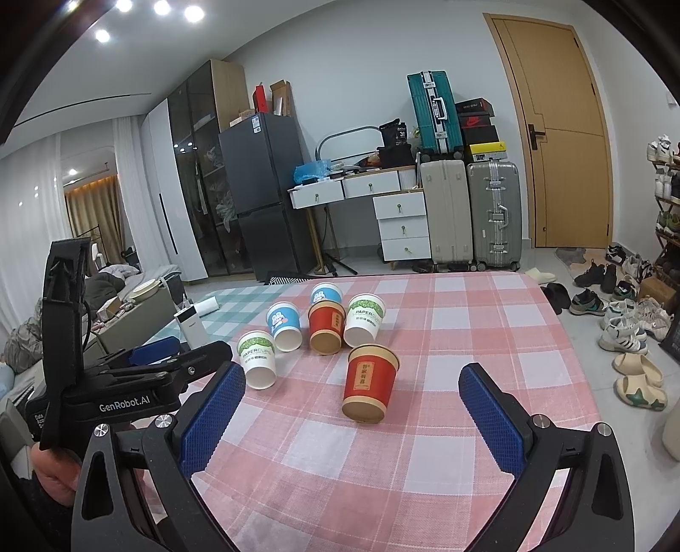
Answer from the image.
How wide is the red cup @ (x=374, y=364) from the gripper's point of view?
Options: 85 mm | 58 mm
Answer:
58 mm
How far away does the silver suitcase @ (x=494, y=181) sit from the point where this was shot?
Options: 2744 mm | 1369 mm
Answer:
1369 mm
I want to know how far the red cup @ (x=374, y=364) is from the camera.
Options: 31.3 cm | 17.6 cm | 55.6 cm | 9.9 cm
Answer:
31.3 cm
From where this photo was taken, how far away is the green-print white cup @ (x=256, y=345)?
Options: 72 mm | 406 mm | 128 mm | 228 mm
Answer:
406 mm
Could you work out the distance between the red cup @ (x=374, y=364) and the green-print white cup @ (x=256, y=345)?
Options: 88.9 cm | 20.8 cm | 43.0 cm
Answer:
20.8 cm
